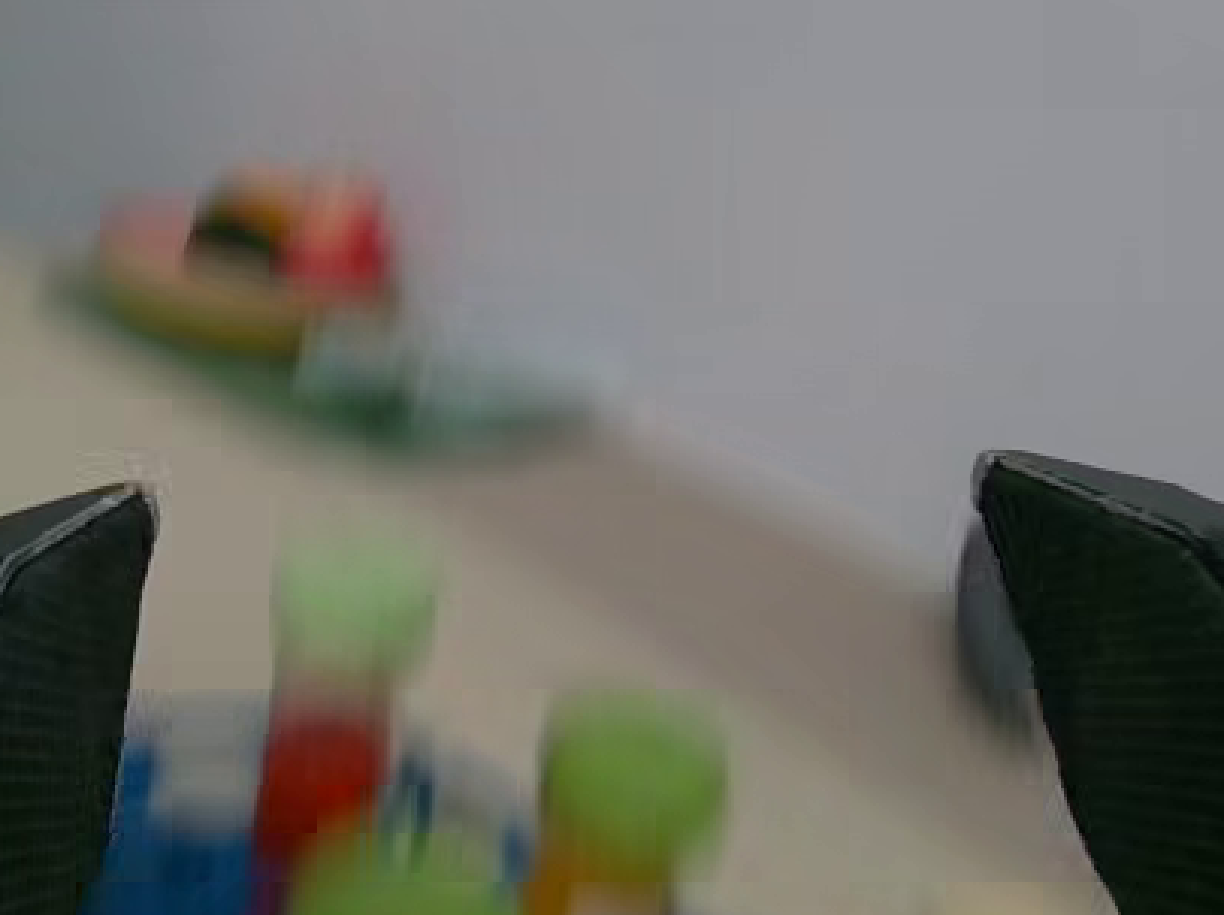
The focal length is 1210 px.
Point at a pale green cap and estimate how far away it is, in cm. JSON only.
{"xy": [352, 596], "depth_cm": 24.0}
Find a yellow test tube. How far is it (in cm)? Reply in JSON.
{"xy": [633, 765], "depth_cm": 20.4}
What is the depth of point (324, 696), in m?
0.247
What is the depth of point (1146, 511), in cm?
7.8
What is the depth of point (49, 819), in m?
0.079
